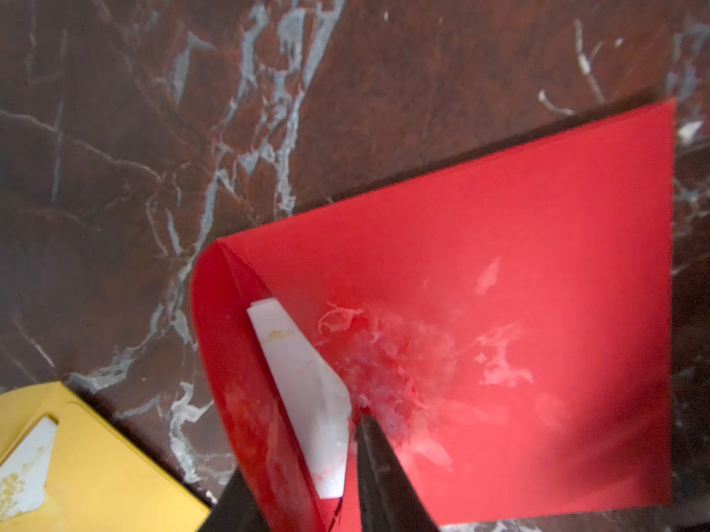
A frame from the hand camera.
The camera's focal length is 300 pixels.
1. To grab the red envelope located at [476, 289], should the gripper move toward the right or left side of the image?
Right
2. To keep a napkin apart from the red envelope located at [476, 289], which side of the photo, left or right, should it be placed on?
Left
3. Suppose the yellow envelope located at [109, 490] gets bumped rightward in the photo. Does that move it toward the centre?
Yes
